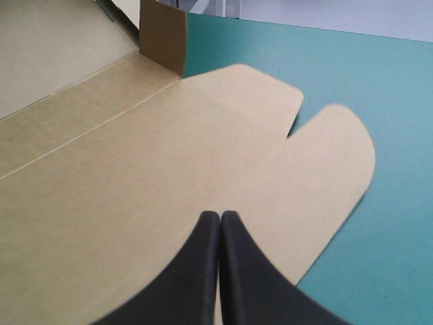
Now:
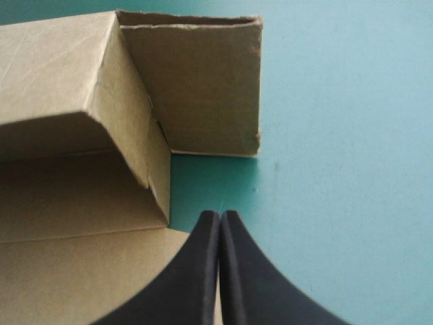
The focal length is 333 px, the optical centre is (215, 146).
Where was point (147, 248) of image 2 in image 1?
[179, 154]
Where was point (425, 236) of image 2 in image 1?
[416, 181]
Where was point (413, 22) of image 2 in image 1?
[412, 61]
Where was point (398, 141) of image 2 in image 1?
[397, 124]
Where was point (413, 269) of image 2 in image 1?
[405, 199]
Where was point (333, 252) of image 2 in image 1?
[336, 179]
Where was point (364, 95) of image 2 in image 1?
[370, 94]
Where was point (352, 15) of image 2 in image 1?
[364, 51]
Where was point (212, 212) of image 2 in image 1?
on the gripper
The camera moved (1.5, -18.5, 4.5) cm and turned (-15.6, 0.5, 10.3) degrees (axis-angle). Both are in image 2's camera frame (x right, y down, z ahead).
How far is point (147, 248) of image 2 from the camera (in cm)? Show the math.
Same point in image 1: (179, 154)
Lens distortion: small
Without the rotation = (179, 154) rotated by (15.6, -0.5, -10.3) degrees = (169, 69)
Disparity in y = 69 − 248 = -179 px
Pixels from centre = 69 − 146 = -77 px
Depth = (focal length × move down − pixels from centre × move ahead) / disparity = (333 × (-18.5) − (-77) × 4.5) / (-179) = (-6160.5 − (-346.5)) / (-179) = -5814 / (-179) = 32.5 cm
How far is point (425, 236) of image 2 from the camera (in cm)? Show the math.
Same point in image 1: (416, 181)
Lens distortion: small
Without the rotation = (416, 181) rotated by (15.6, -0.5, -10.3) degrees = (412, 53)
Disparity in y = 53 − 236 = -183 px
Pixels from centre = 53 − 146 = -93 px
Depth = (focal length × move down − pixels from centre × move ahead) / disparity = (333 × (-18.5) − (-93) × 4.5) / (-183) = (-6160.5 − (-418.5)) / (-183) = -5742 / (-183) = 31.4 cm
